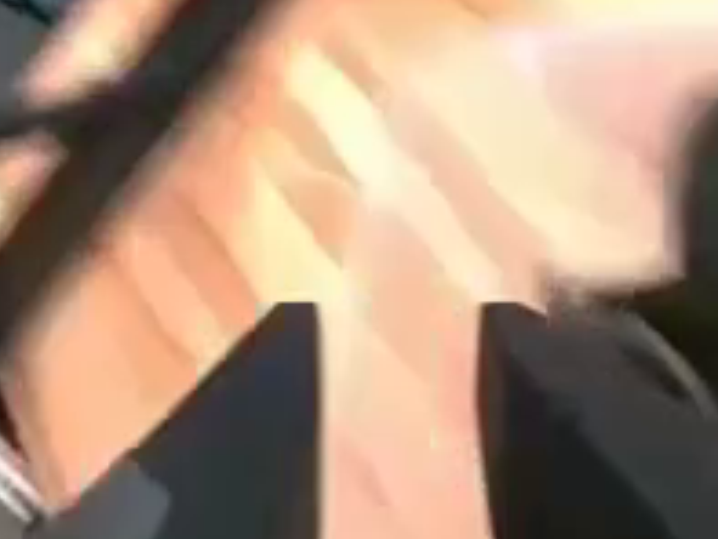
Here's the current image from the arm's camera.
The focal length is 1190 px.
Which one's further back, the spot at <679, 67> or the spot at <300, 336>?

the spot at <679, 67>

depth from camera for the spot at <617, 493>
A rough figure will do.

0.07 meters

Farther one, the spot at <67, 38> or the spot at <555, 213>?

the spot at <67, 38>

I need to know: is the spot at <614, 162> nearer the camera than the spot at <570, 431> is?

no

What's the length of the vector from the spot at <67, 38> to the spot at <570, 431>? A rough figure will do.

0.80 meters

